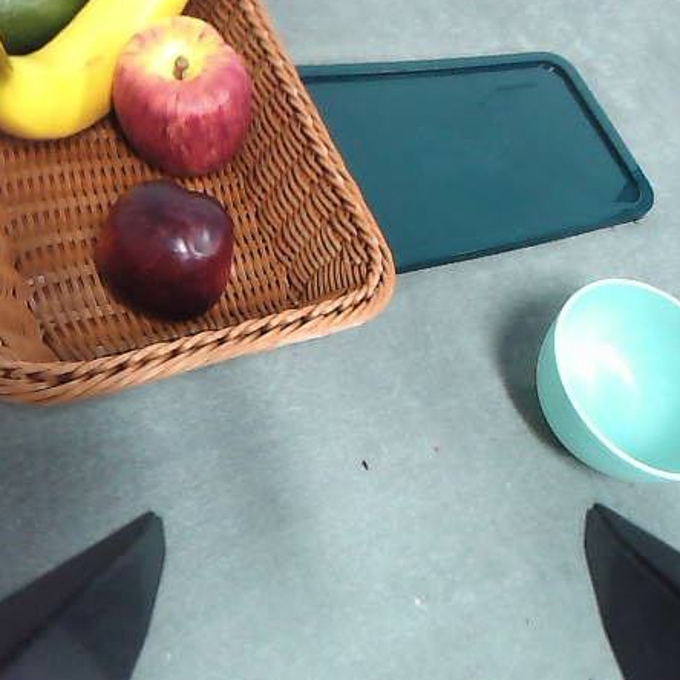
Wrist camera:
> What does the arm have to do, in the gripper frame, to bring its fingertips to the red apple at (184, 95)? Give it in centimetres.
Left: 9.5cm; up: 7.3cm; forward: 25.7cm
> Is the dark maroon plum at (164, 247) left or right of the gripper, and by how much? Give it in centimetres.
Left: 9.5cm
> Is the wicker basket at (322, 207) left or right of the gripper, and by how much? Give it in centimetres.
Left: 3.0cm
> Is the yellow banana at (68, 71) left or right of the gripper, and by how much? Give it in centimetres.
Left: 15.1cm
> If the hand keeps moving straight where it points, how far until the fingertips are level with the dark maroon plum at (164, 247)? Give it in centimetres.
20.0cm
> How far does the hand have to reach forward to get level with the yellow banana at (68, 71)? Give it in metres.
0.262m
